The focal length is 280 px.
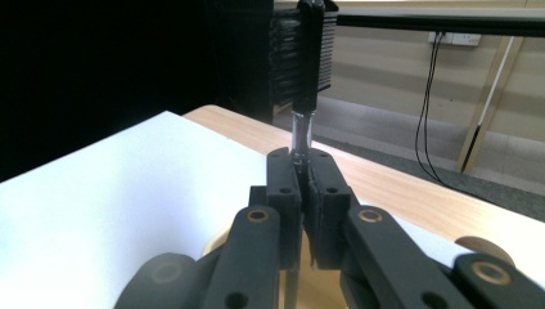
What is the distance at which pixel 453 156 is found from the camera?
4.351ft

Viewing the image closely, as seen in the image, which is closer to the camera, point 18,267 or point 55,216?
point 18,267

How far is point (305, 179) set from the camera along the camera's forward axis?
0.10 meters

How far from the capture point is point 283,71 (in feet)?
0.27

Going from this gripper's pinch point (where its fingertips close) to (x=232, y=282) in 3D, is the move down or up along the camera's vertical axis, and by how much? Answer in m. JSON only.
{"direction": "down", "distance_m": 0.016}

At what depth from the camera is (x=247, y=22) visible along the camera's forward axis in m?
1.14

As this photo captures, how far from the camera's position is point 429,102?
49.00 inches

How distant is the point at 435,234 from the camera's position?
268 millimetres

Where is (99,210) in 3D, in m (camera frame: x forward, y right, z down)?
(0.337, -0.210, 0.069)

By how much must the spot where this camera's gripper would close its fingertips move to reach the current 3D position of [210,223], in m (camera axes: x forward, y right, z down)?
(0.193, -0.077, 0.070)

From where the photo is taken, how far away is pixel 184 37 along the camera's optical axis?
112.5cm

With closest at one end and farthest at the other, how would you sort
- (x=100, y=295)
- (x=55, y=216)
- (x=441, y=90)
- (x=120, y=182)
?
(x=100, y=295), (x=55, y=216), (x=120, y=182), (x=441, y=90)

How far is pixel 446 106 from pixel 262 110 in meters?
0.82

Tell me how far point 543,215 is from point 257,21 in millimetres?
1385

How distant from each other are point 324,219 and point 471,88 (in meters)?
1.34

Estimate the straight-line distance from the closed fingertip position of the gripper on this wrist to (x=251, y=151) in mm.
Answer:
307

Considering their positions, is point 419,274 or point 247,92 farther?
point 247,92

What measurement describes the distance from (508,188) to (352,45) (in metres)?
0.96

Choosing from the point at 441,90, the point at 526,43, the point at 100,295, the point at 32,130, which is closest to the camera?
the point at 100,295

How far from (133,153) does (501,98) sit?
1.31 metres

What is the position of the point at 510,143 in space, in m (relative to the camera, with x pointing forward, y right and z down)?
(1.159, 0.999, -0.043)

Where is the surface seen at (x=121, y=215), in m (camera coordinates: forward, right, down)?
(0.327, -0.177, 0.073)

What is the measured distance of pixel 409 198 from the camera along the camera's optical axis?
1.102 ft

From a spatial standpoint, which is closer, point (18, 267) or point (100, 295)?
point (100, 295)

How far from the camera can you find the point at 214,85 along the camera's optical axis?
4.472ft

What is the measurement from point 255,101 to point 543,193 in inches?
51.97

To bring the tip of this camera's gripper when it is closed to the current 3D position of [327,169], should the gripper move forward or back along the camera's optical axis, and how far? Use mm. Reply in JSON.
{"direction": "back", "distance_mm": 21}
